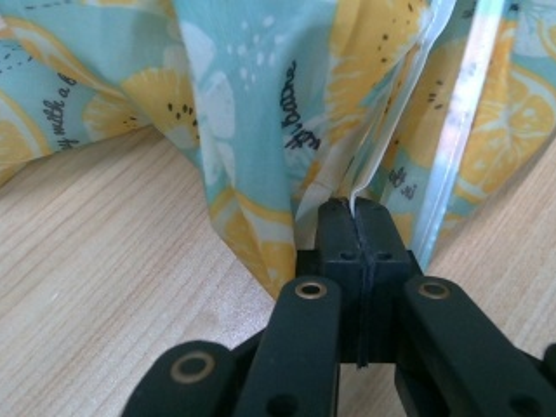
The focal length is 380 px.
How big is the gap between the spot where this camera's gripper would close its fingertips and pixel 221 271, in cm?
4.0

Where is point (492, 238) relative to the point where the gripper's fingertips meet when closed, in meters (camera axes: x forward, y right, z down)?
(0.001, 0.048, 0.002)

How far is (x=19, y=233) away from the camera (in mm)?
135

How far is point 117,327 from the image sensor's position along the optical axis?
118mm

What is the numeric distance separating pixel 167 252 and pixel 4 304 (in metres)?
0.05

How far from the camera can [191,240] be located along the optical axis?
0.12m

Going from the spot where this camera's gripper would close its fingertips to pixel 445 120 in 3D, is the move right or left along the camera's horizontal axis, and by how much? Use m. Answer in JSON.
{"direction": "right", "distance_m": 0.029}

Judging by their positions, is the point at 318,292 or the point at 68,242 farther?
the point at 68,242

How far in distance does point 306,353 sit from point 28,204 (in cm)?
12.5

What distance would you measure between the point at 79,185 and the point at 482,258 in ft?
0.45

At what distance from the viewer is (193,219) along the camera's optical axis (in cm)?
12.8

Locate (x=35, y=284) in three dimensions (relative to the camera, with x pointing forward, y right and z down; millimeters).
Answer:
(127, -77, 24)

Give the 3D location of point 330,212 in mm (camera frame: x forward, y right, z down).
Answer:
(95, 14, 1)

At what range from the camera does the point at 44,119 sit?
12.5cm

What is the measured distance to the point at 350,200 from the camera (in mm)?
99

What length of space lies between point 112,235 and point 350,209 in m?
0.08

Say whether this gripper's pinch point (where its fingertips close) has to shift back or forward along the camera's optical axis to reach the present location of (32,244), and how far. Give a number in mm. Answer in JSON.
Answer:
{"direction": "forward", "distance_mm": 20}

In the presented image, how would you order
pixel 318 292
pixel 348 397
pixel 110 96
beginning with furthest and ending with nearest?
1. pixel 110 96
2. pixel 348 397
3. pixel 318 292

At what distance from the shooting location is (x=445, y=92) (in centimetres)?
10.6

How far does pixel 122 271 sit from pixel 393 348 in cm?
8.8

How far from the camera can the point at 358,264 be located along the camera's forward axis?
0.248 ft

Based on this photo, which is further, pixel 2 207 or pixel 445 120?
pixel 2 207

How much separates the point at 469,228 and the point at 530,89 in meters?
0.05

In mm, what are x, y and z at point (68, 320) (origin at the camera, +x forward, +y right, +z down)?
(121, -64, 34)

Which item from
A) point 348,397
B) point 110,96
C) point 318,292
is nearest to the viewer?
point 318,292

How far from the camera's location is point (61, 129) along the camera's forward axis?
12.9 cm

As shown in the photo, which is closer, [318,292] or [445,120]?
[318,292]
